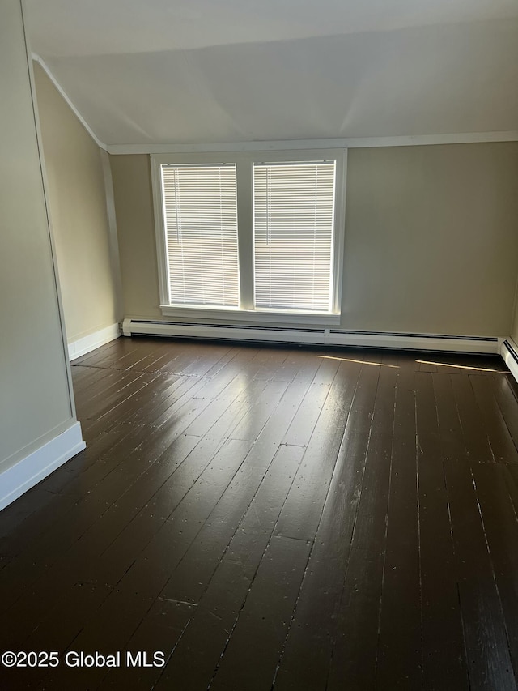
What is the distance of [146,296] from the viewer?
4.92 metres

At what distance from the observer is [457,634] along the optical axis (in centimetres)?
157

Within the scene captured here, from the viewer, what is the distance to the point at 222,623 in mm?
1618

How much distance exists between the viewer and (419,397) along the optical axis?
134 inches

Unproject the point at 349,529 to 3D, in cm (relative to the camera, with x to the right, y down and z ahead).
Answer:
(38, 77, 207)

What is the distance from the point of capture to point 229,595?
1.73m

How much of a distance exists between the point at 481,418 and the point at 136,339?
3183mm

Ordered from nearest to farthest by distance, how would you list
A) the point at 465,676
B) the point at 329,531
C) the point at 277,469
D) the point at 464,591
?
the point at 465,676
the point at 464,591
the point at 329,531
the point at 277,469

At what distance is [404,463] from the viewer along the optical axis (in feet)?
8.46

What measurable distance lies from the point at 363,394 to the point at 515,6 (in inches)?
95.6

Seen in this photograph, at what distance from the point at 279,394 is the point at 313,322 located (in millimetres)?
1251

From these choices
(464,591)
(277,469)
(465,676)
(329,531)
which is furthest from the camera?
(277,469)

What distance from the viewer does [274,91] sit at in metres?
3.68

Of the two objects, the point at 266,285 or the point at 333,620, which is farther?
the point at 266,285

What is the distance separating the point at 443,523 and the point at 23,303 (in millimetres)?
2100

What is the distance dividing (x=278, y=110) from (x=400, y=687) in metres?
3.73

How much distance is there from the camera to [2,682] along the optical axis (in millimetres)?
1438

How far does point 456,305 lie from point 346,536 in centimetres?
279

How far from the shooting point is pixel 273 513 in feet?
7.13

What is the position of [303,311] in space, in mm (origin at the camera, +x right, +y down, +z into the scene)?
(404, -311, 4555)

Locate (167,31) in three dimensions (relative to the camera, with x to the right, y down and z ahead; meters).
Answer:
(-0.58, -1.98, 3.15)

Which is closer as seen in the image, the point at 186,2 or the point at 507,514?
the point at 507,514

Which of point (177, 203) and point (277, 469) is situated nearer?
point (277, 469)
